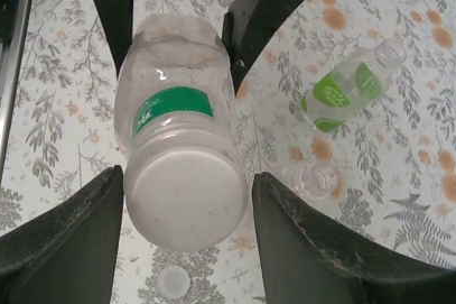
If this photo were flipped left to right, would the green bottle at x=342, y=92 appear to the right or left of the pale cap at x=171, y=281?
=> Left.
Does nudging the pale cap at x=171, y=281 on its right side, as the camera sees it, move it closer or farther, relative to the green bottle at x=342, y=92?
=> Farther.
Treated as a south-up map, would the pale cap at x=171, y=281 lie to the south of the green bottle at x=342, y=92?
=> No.
